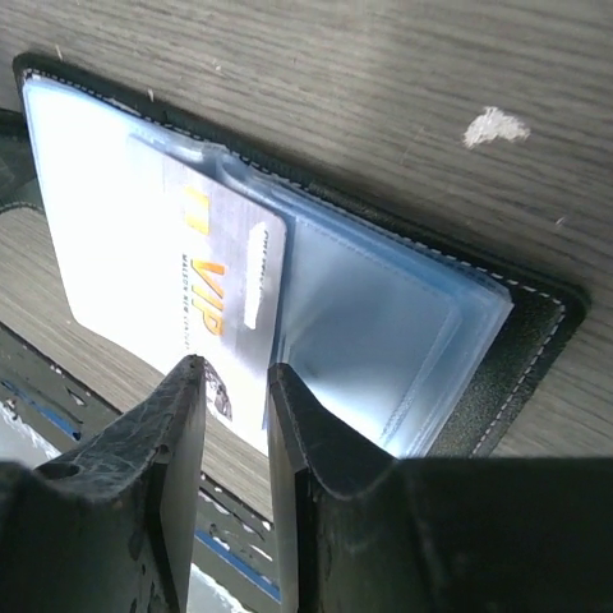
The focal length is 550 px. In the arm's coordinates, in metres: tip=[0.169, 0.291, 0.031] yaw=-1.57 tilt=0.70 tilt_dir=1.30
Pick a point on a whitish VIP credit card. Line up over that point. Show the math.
Whitish VIP credit card: at (212, 275)
Spot straight below the gripper: (255, 352)
Offset right in the picture ≈ -0.015 m
Offset up in the picture ≈ 0.020 m
Picture right, in the arm's axes = (cos(yaw), sin(yaw)) = (cos(-1.57), sin(-1.57)) = (0.001, -1.000)
Picture up, in the arm's axes = (-sin(yaw), cos(yaw)) = (1.000, 0.001)
Move = offset right × picture right + offset up × picture up = -0.015 × (0.001, -1.000) + 0.020 × (1.000, 0.001) = (0.020, 0.015) m
Target = tip + move = (0.169, 0.291) + (0.020, 0.015) = (0.189, 0.306) m
Length of the move = √(0.020² + 0.015²) = 0.025 m
Lined up to begin with (within 0.02 m)? 0.025 ≥ 0.02, so no
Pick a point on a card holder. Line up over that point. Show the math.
Card holder: at (519, 335)
Spot straight below the gripper: (255, 352)
Offset right in the picture ≈ 0.059 m
Offset up in the picture ≈ 0.037 m
Picture right, in the arm's axes = (cos(yaw), sin(yaw)) = (cos(-1.57), sin(-1.57)) = (0.001, -1.000)
Picture up, in the arm's axes = (-sin(yaw), cos(yaw)) = (1.000, 0.001)
Move = offset right × picture right + offset up × picture up = 0.059 × (0.001, -1.000) + 0.037 × (1.000, 0.001) = (0.037, -0.059) m
Target = tip + move = (0.169, 0.291) + (0.037, -0.059) = (0.206, 0.232) m
Length of the move = √(0.037² + (-0.059)²) = 0.070 m
Lined up to begin with (within 0.02 m)? 0.070 ≥ 0.02, so no
